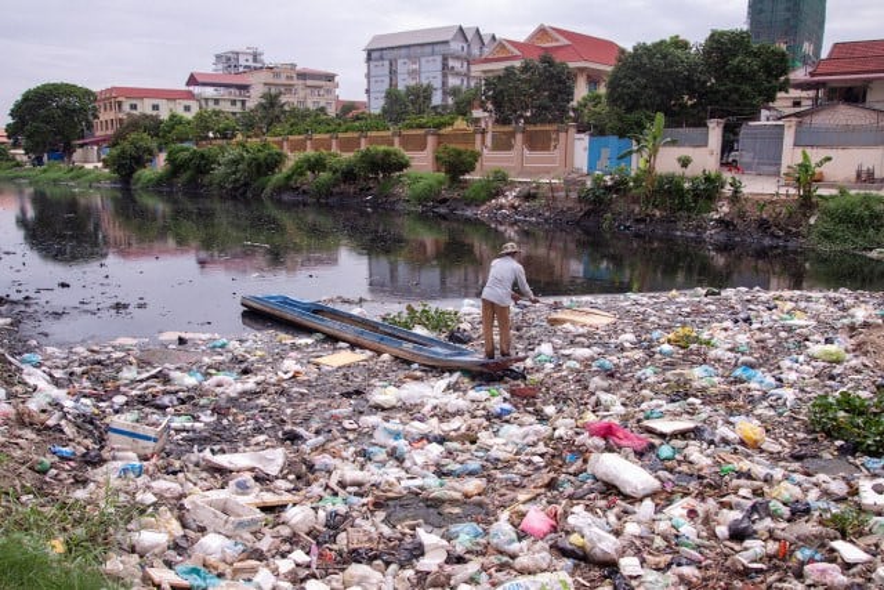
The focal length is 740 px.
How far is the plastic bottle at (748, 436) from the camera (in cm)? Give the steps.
Opposite edges: (735, 432), (765, 432)
Physical size ≈ 20.6 cm
Size in pixels = 765 - 735 = 30 px
Distance from the camera = focal length * physical size / size in pixels = 740 * 20.6 / 30 = 508.1 cm
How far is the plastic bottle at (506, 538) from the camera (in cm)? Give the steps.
Opposite edges: (492, 523), (516, 555)
Physical size ≈ 20.5 cm
Size in pixels = sqrt((516 - 492)^2 + (555 - 523)^2) = 40 px
Distance from the camera = focal length * physical size / size in pixels = 740 * 20.5 / 40 = 379.2 cm
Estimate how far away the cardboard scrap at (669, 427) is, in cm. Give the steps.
Opposite edges: (640, 425), (699, 425)
Physical size ≈ 41.5 cm
Size in pixels = 699 - 640 = 59 px
Distance from the camera = focal length * physical size / size in pixels = 740 * 41.5 / 59 = 520.5 cm
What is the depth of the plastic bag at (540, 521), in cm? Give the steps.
Opposite edges: (524, 514), (555, 530)
Physical size ≈ 18.7 cm
Size in pixels = sqrt((555 - 524)^2 + (530 - 514)^2) = 35 px
Distance from the camera = focal length * physical size / size in pixels = 740 * 18.7 / 35 = 395.4 cm
